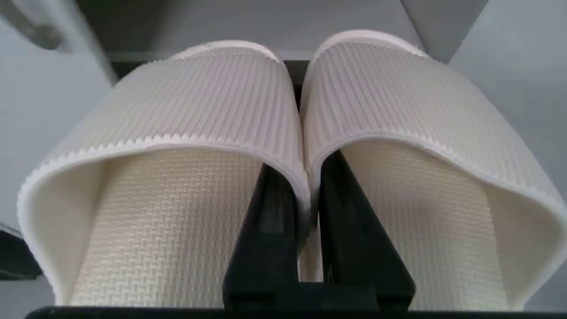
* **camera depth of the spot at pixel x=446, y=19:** 42cm
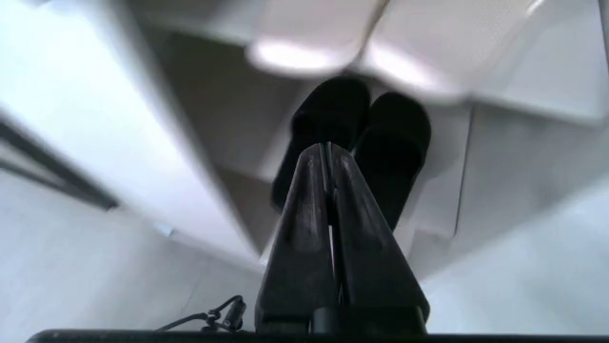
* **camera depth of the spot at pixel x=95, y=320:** 69cm
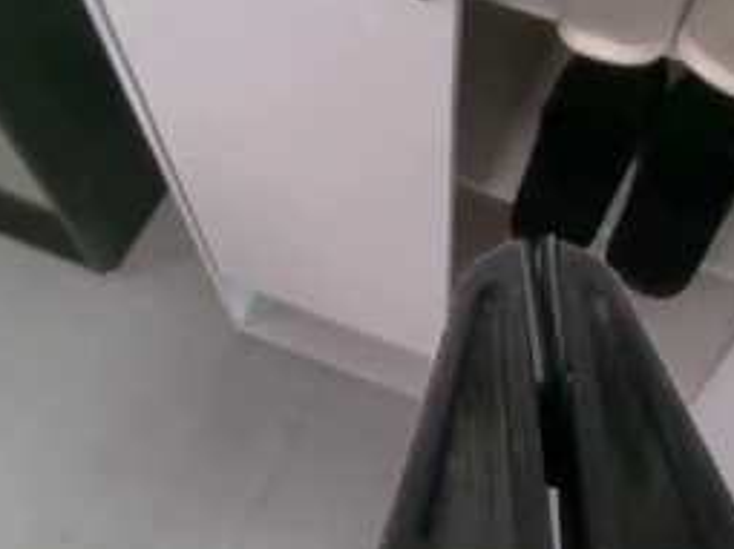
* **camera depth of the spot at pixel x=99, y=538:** 107cm
